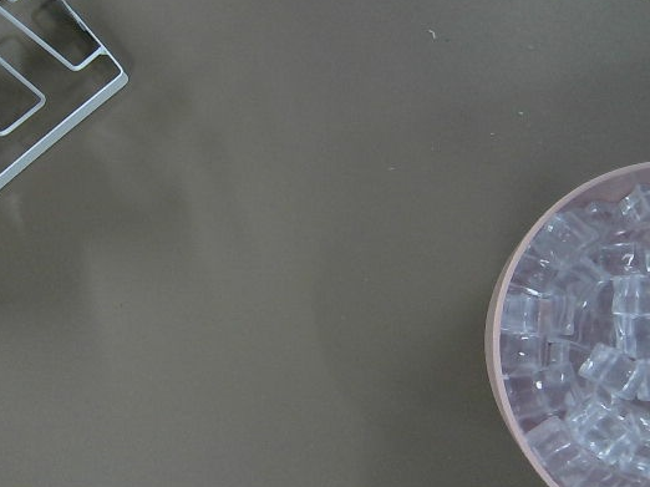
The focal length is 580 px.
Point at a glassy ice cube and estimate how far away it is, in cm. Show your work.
Location: (607, 366)
Endpoints: (604, 387), (623, 353)
Apparent span = √((623 − 604)² + (387 − 353)²) = 39 px
Physical span ≈ 2.2 cm
Depth = focal length × physical span / apparent span = 580 × 2.2 / 39 = 32.7 cm
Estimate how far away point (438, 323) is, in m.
0.390
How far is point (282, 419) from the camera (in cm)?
38.8
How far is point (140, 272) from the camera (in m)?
0.410
